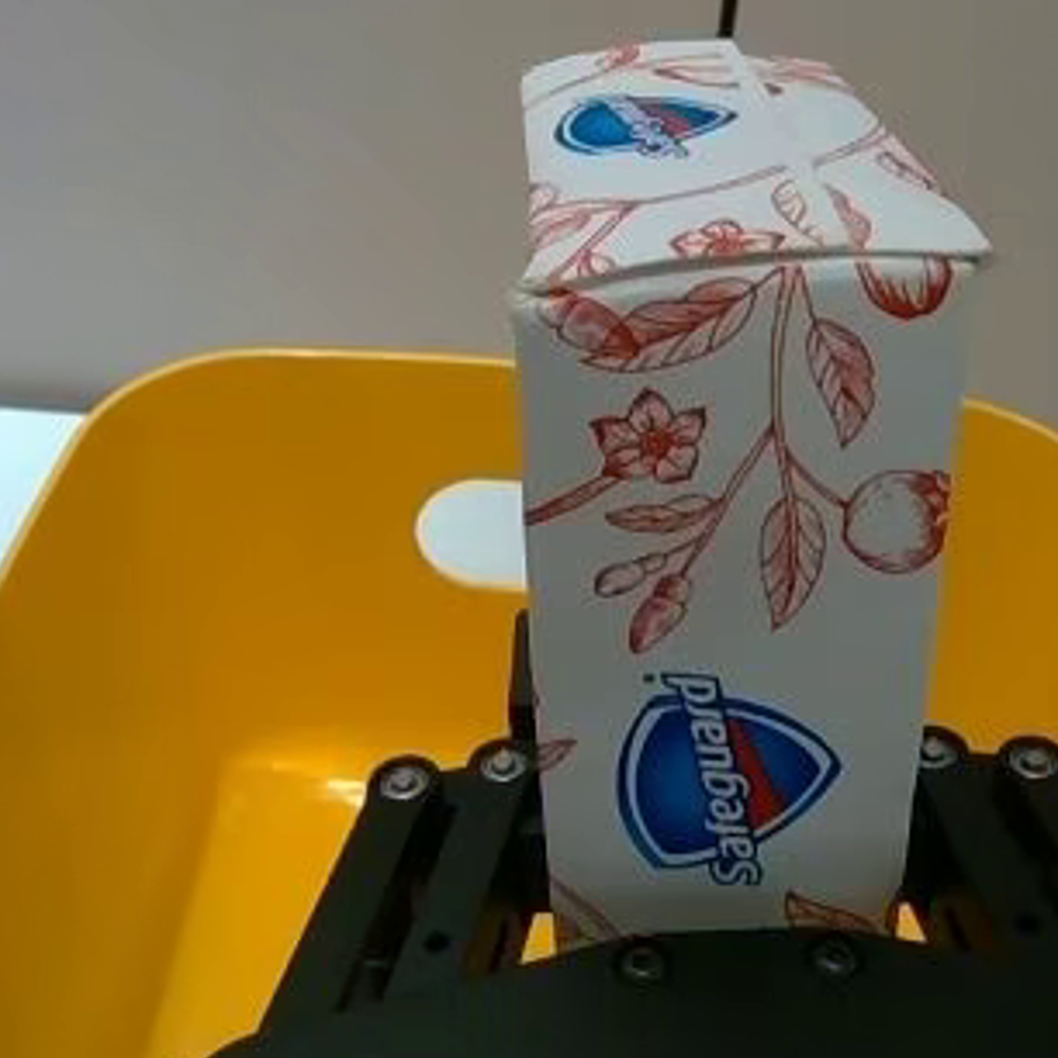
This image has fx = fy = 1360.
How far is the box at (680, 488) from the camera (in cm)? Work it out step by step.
Real span ≈ 3.5 cm
Edge pixels: (524, 495), (949, 476)
Span in pixels = √((949 − 524)² + (495 − 476)²) = 425 px
Distance from the camera = focal length × real span ÷ span in pixels = 1360 × 3.5 ÷ 425 = 11.2 cm
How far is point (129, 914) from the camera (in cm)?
27.9
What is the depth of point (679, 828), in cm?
13.3
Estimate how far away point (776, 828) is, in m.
0.134
